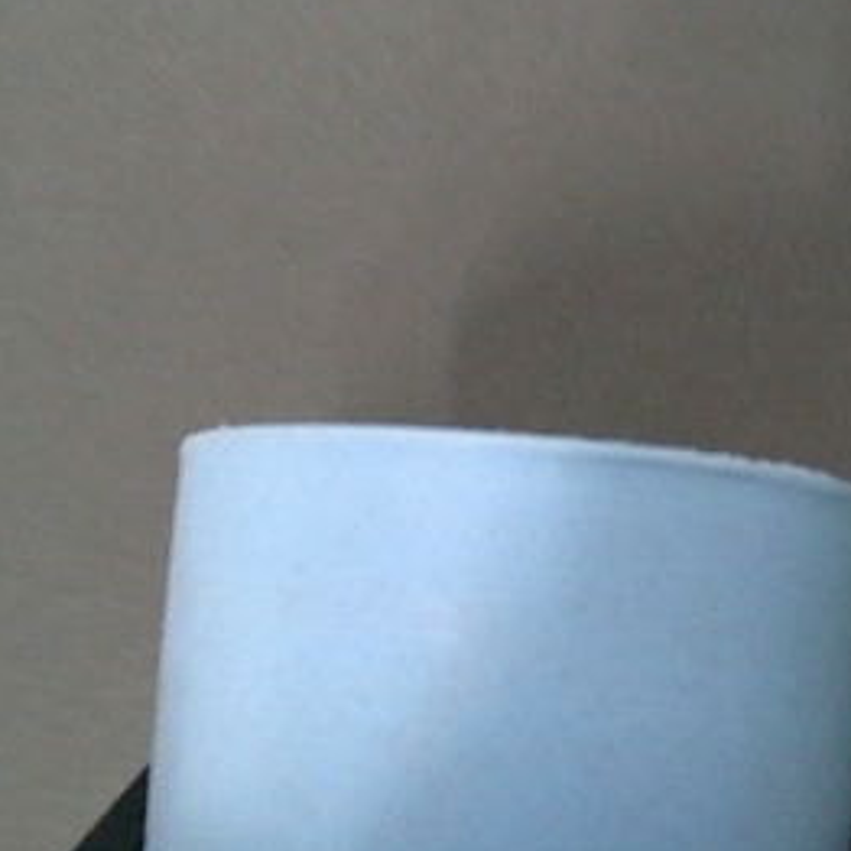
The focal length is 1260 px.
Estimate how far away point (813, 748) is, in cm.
12.3
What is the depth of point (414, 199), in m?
0.203
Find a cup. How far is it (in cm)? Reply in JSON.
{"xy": [514, 696], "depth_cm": 11.2}
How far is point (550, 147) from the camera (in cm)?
20.3
